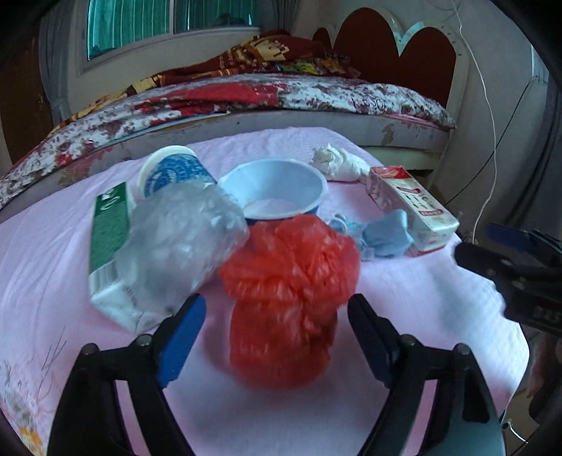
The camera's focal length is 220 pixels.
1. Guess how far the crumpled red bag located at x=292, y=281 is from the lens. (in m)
0.102 m
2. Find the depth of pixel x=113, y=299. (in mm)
93 mm
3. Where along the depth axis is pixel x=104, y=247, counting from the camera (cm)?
10.8 cm
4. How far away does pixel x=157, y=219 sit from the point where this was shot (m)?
0.099 m
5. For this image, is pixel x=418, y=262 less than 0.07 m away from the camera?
No
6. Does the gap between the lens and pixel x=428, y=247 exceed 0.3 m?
No
